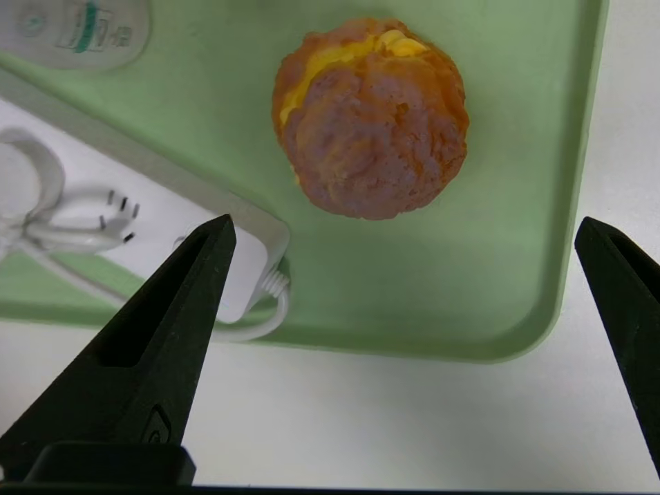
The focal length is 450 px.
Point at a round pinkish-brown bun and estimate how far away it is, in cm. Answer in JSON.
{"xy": [369, 94], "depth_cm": 14.4}
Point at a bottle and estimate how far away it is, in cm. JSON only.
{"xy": [65, 33], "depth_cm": 15.9}
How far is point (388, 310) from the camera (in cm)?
22.8
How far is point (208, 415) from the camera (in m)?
0.276
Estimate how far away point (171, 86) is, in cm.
20.9
